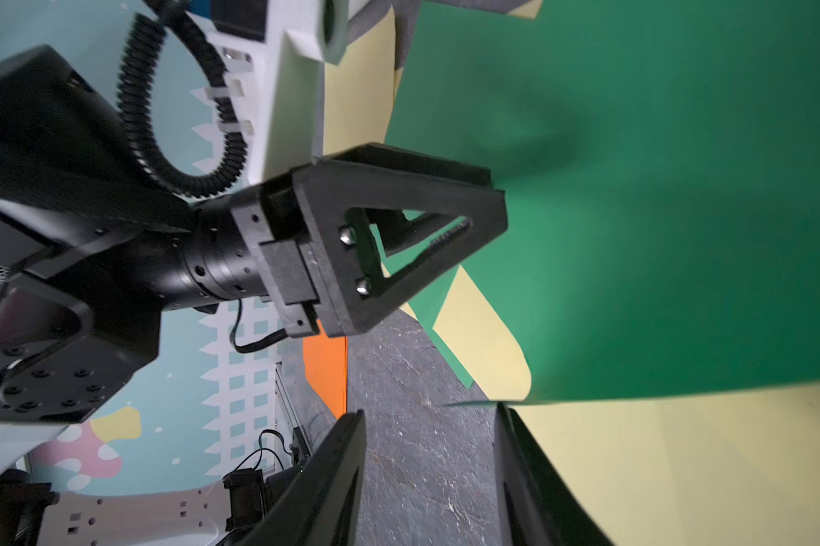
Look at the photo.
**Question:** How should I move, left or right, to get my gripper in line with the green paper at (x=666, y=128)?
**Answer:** Right.

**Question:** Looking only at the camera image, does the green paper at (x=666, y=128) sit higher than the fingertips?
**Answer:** Yes.

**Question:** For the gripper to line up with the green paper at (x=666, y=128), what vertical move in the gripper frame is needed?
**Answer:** Up: 7.9 centimetres.

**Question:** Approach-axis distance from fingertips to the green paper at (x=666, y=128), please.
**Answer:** 6.3 centimetres.

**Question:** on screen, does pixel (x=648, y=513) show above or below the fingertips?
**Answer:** Below.

